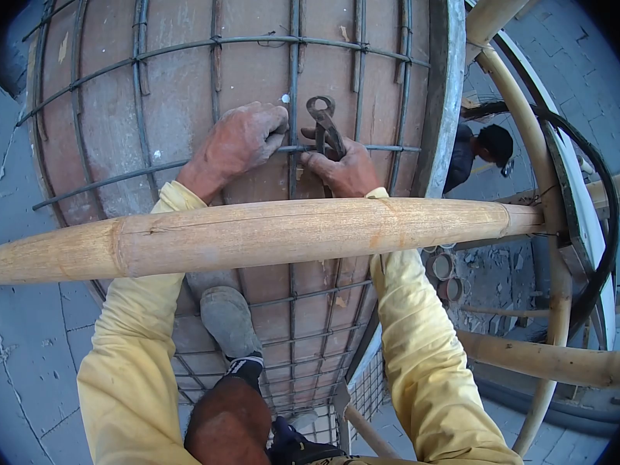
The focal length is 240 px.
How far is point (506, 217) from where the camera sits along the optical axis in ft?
0.819

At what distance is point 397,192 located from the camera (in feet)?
1.489

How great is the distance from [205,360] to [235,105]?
64.7 cm

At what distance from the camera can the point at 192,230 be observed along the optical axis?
0.482 feet

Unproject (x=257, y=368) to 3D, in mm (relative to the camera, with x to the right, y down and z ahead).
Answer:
(-109, 286, 436)

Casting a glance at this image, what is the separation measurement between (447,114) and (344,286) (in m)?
0.421

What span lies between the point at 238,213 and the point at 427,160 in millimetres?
364

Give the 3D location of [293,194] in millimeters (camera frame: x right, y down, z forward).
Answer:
(-26, -62, 379)

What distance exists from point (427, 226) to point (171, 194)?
26.5 cm

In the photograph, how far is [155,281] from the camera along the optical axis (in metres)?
0.211

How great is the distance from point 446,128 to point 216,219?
384 mm

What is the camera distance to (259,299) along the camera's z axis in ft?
1.628

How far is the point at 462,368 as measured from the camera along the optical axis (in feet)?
0.720

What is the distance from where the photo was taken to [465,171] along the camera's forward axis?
40.60 inches

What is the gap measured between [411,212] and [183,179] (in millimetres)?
240

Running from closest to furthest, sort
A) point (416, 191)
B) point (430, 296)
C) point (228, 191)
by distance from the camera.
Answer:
point (430, 296) < point (228, 191) < point (416, 191)

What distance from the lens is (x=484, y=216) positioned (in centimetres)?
23.0

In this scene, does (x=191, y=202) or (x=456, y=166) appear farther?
(x=456, y=166)

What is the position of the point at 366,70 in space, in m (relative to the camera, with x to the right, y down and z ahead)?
(0.092, -0.261, 0.309)

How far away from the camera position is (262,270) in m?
0.473

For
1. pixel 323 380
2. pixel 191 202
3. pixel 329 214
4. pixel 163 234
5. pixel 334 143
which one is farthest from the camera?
pixel 323 380

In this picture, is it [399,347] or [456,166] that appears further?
[456,166]

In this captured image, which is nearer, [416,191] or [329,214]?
[329,214]
